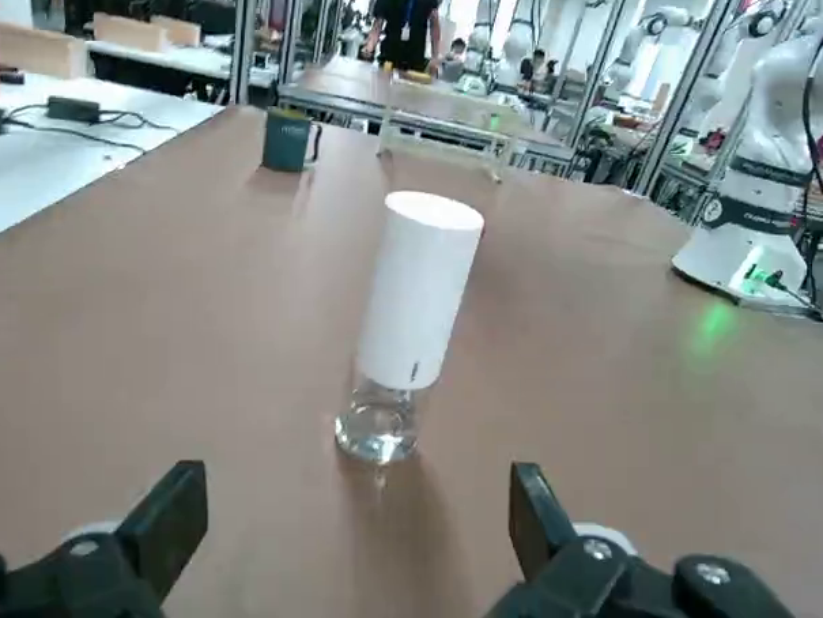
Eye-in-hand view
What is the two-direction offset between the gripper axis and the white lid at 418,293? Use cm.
It's 2 centimetres right and 3 centimetres up in the gripper's frame.
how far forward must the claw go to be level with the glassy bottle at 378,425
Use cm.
About 19 centimetres, forward only.
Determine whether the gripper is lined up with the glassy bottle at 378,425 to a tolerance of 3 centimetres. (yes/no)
no
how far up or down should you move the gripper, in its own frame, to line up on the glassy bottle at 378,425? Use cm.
Go 6 centimetres down.
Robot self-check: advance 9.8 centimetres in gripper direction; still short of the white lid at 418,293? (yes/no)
yes
